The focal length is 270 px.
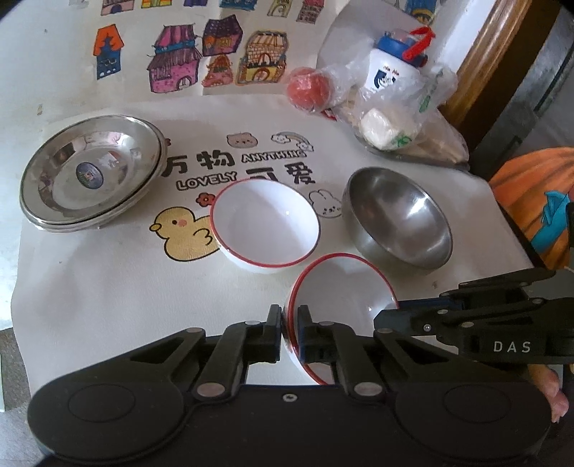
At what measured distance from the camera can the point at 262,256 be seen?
22.5 centimetres

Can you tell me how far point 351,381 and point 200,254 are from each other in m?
0.181

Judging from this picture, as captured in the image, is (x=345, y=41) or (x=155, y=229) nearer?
(x=155, y=229)

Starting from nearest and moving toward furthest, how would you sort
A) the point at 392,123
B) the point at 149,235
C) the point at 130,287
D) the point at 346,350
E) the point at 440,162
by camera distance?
the point at 346,350 → the point at 130,287 → the point at 149,235 → the point at 392,123 → the point at 440,162

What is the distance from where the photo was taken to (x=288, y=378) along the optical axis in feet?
0.585

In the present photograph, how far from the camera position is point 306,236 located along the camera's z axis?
0.221m

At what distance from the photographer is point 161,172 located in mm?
251

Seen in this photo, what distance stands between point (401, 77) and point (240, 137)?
0.908ft

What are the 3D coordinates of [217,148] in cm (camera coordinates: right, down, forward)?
(-8.6, -11.8, 29.6)

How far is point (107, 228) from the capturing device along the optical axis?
0.653ft

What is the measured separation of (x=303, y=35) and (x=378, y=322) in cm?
43.5

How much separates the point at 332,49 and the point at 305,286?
442mm

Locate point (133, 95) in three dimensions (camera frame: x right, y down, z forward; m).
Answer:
(-0.230, -0.225, 0.299)

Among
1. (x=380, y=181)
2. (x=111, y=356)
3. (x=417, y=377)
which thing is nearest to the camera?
(x=417, y=377)

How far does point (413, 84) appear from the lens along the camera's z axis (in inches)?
13.16

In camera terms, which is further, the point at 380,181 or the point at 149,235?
the point at 380,181

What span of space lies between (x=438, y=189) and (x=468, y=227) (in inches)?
3.18

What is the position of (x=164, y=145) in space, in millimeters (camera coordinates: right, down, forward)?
(-124, -101, 233)

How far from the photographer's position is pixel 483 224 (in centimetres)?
37.9

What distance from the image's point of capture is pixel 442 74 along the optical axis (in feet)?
1.042

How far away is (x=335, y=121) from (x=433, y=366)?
0.428 m

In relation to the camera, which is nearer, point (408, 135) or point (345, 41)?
point (408, 135)

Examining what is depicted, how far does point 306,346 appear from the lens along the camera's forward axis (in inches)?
4.14
